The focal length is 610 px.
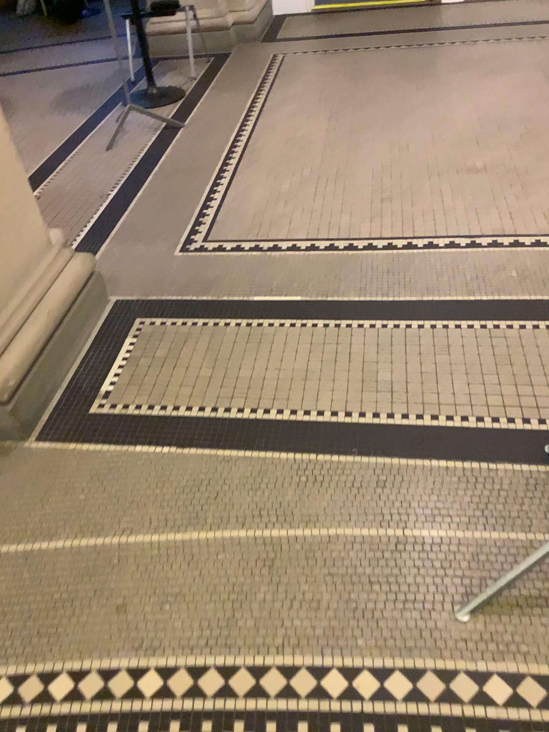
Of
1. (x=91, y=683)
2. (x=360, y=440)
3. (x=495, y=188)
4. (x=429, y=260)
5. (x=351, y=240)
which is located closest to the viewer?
(x=91, y=683)

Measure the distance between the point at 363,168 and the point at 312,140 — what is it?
516 millimetres

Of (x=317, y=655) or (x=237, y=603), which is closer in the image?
(x=317, y=655)

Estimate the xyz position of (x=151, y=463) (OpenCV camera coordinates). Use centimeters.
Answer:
(-34, 29, 168)

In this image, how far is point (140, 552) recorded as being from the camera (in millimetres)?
1459

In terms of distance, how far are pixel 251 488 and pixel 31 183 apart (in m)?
2.49

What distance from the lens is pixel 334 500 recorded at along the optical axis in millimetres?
1526

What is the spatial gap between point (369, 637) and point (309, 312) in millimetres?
1168

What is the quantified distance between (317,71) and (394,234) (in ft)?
8.29

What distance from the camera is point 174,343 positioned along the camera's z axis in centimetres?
209

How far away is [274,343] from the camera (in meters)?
2.03

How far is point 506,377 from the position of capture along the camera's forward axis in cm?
179

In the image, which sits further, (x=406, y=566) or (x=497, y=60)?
(x=497, y=60)

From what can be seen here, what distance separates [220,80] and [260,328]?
3.18 meters

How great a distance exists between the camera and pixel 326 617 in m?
1.29

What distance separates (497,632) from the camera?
4.06 feet

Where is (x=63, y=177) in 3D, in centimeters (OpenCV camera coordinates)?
(-116, -100, 333)

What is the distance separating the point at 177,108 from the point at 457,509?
11.5 ft

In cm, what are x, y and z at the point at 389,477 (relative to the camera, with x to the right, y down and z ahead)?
(30, 31, 157)

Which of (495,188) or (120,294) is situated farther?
(495,188)

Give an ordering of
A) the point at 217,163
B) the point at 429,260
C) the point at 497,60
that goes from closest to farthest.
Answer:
the point at 429,260, the point at 217,163, the point at 497,60

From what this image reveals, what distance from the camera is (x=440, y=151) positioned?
3.09 m

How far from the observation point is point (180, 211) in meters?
2.85
